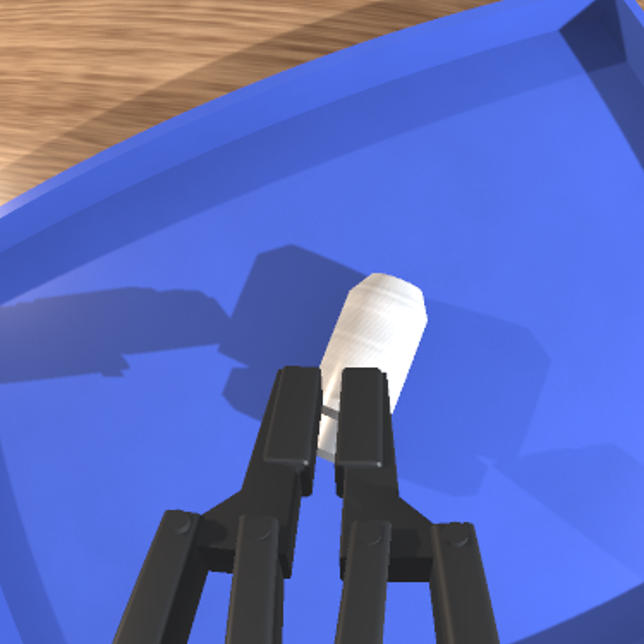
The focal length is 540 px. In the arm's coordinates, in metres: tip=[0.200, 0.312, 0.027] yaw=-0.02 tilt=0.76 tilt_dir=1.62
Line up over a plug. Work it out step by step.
Plug: at (370, 340)
Spot straight below the gripper: (337, 386)
Gap right in the picture: about 0.009 m
Gap up in the picture: about 0.011 m
Picture right, in the arm's axes = (cos(yaw), sin(yaw)) = (cos(-0.02), sin(-0.02)) = (1.000, -0.020)
Picture up, in the arm's axes = (-sin(yaw), cos(yaw)) = (0.020, 1.000)
Move = gap right * picture right + gap up * picture up = 0.009 * (1.000, -0.020) + 0.011 * (0.020, 1.000) = (0.009, 0.011) m
New position = tip + move = (0.200, 0.312) + (0.009, 0.011) = (0.209, 0.323) m
Distance to move = sqrt(0.009^2 + 0.011^2) = 0.014 m
Lined up before the move (within 0.02 m)? 0.014 < 0.02, so yes
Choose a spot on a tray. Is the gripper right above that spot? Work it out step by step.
Tray: at (522, 407)
Spot straight below the gripper: (337, 386)
Gap right in the picture: about 0.053 m
Gap up in the picture: about -0.007 m
Picture right, in the arm's axes = (cos(yaw), sin(yaw)) = (cos(-0.02), sin(-0.02)) = (1.000, -0.020)
Picture up, in the arm's axes = (-sin(yaw), cos(yaw)) = (0.020, 1.000)
Move = gap right * picture right + gap up * picture up = 0.053 * (1.000, -0.020) + (-0.007) * (0.020, 1.000) = (0.053, -0.008) m
New position = tip + move = (0.200, 0.312) + (0.053, -0.008) = (0.253, 0.304) m
Distance to move = sqrt(0.053^2 + (-0.008)^2) = 0.054 m
Lined up (within 0.02 m)? 0.054 >= 0.02, so no
